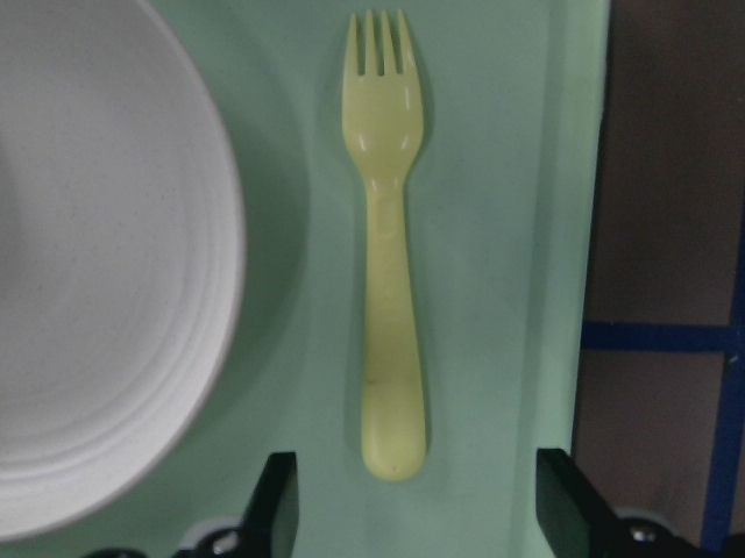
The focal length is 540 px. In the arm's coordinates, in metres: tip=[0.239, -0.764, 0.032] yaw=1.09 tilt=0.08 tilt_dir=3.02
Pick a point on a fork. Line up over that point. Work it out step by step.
Fork: pixel (381, 101)
Going straight down, the gripper lands at: (413, 453)
Error right in the picture ≈ -0.008 m
Error up in the picture ≈ 0.113 m
Picture right, in the arm's axes = (cos(yaw), sin(yaw)) = (cos(1.09), sin(1.09)) = (0.462, 0.887)
Picture up, in the arm's axes = (-sin(yaw), cos(yaw)) = (-0.887, 0.462)
Move = error right × picture right + error up × picture up = -0.008 × (0.462, 0.887) + 0.113 × (-0.887, 0.462) = (-0.104, 0.045) m
New position = tip + move = (0.239, -0.764) + (-0.104, 0.045) = (0.135, -0.719) m
Length of the move = √((-0.104)² + 0.045²) = 0.113 m
Lined up to begin with (within 0.02 m)? 0.113 ≥ 0.02, so no
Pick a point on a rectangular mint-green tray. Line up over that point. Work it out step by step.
Rectangular mint-green tray: pixel (503, 177)
Going straight down, the gripper lands at: (413, 453)
Error right in the picture ≈ 0.030 m
Error up in the picture ≈ 0.090 m
Picture right, in the arm's axes = (cos(yaw), sin(yaw)) = (cos(1.09), sin(1.09)) = (0.462, 0.887)
Picture up, in the arm's axes = (-sin(yaw), cos(yaw)) = (-0.887, 0.462)
Move = error right × picture right + error up × picture up = 0.030 × (0.462, 0.887) + 0.090 × (-0.887, 0.462) = (-0.066, 0.068) m
New position = tip + move = (0.239, -0.764) + (-0.066, 0.068) = (0.173, -0.696) m
Length of the move = √((-0.066)² + 0.068²) = 0.095 m
Lined up to begin with (within 0.02 m)? 0.095 ≥ 0.02, so no
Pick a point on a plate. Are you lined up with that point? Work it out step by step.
Plate: pixel (122, 202)
Going straight down, the gripper lands at: (413, 453)
Error right in the picture ≈ -0.091 m
Error up in the picture ≈ 0.084 m
Picture right, in the arm's axes = (cos(yaw), sin(yaw)) = (cos(1.09), sin(1.09)) = (0.462, 0.887)
Picture up, in the arm's axes = (-sin(yaw), cos(yaw)) = (-0.887, 0.462)
Move = error right × picture right + error up × picture up = -0.091 × (0.462, 0.887) + 0.084 × (-0.887, 0.462) = (-0.117, -0.042) m
New position = tip + move = (0.239, -0.764) + (-0.117, -0.042) = (0.122, -0.806) m
Length of the move = √((-0.117)² + (-0.042)²) = 0.124 m
Lined up (within 0.02 m)? 0.124 ≥ 0.02, so no
